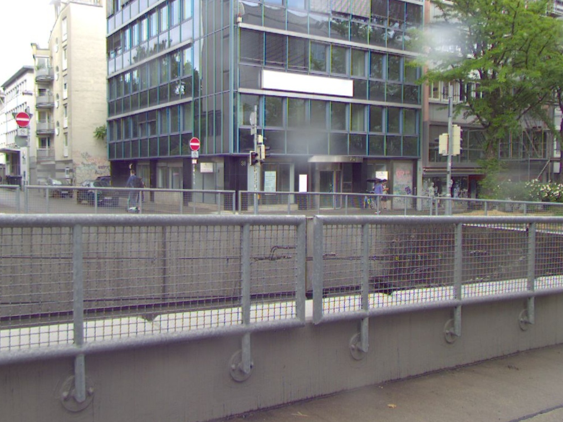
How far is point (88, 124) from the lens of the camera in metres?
51.3

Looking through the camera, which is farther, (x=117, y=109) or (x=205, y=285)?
(x=117, y=109)

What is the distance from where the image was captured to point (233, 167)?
1108 inches

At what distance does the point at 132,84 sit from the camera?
1654 inches

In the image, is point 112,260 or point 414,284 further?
point 112,260

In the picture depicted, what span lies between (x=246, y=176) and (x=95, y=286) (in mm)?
18457

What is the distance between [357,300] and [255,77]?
1550cm

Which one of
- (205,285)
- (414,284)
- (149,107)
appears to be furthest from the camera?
(149,107)

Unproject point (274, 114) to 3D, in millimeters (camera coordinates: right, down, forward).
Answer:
(-434, -5404, 32132)

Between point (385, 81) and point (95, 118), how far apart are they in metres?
30.0

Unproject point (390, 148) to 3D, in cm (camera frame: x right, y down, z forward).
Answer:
(657, -370, 3483)

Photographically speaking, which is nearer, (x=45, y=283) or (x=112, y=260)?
(x=45, y=283)

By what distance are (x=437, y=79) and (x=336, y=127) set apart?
33.0ft

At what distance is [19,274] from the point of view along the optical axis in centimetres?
978

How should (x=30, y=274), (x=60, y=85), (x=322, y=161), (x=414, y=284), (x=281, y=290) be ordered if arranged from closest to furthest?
1. (x=414, y=284)
2. (x=30, y=274)
3. (x=281, y=290)
4. (x=322, y=161)
5. (x=60, y=85)

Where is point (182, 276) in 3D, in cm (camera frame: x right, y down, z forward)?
(-218, 138, 1194)

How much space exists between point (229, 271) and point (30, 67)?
55041 mm

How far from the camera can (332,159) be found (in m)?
32.0

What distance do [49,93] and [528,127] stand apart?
4436 centimetres

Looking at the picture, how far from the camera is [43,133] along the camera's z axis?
186 ft

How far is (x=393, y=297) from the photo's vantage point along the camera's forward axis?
16588 mm

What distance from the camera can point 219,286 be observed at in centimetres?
1265

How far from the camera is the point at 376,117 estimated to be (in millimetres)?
38912
